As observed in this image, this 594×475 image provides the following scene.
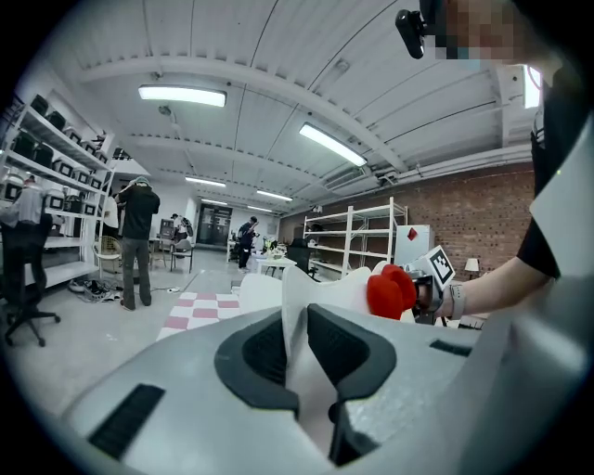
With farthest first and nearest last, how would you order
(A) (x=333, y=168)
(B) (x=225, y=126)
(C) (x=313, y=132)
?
1. (A) (x=333, y=168)
2. (B) (x=225, y=126)
3. (C) (x=313, y=132)

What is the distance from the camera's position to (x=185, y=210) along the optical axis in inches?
182.12

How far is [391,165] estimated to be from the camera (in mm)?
2477

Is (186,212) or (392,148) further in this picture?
(186,212)

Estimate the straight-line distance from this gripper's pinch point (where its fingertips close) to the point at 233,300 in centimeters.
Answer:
56.3

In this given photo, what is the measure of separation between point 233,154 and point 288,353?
3.667 metres

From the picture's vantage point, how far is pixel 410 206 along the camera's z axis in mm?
2404

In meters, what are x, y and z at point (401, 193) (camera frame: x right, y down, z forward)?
(2.245, -0.960, 2.599)

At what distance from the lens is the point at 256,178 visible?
165.46 inches

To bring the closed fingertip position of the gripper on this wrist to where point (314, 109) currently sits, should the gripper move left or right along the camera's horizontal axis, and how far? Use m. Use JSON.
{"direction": "right", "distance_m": 0.189}

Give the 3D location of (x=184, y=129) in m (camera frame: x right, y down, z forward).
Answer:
(-2.266, -2.144, 1.902)

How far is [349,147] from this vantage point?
6.124ft

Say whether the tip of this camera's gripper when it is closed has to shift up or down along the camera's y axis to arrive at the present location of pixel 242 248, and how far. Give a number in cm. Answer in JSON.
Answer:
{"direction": "down", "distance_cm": 25.5}

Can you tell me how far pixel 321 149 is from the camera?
2.548 m

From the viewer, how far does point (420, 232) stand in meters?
1.728

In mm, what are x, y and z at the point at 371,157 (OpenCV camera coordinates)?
(1489, -1634, 2450)

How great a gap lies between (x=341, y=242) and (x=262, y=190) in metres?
2.954

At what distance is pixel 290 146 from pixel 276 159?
2.144 ft

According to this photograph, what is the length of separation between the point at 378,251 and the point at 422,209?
51.89 inches

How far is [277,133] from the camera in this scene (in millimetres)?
2185

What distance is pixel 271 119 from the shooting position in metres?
1.846

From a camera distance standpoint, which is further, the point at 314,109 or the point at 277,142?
the point at 277,142

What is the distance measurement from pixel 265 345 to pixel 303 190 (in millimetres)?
4818

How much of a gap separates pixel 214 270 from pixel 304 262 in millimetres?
2526

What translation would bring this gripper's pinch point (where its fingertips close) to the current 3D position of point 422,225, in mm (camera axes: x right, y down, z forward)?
(1862, -224, 1601)

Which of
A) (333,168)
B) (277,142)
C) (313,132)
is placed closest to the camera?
(313,132)

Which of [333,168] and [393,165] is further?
[333,168]
